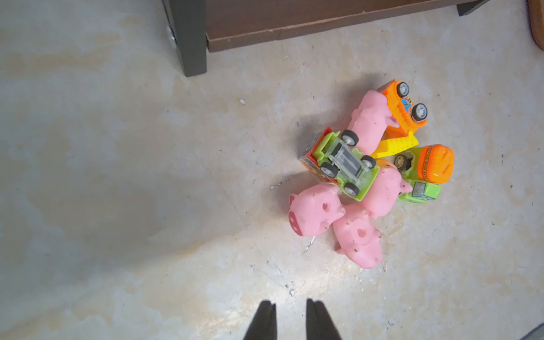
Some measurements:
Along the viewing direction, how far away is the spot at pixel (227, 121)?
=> 16.6 cm, roughly.
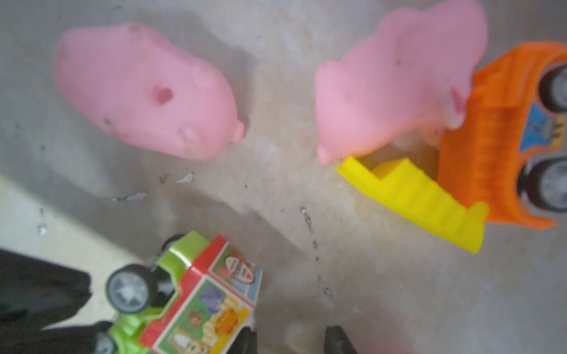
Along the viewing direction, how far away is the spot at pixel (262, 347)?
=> 9.5 cm, roughly.
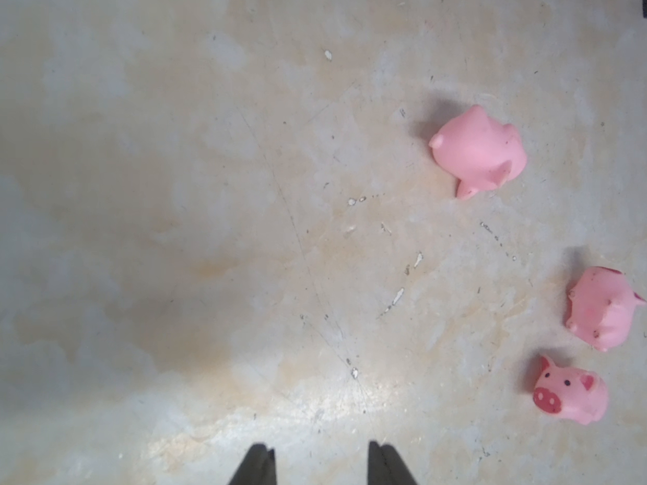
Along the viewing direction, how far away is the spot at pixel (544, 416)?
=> 22.8 cm, roughly.
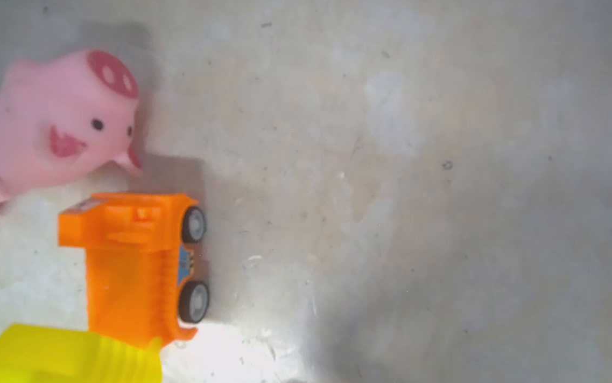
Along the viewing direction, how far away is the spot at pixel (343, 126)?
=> 10.9 cm, roughly.
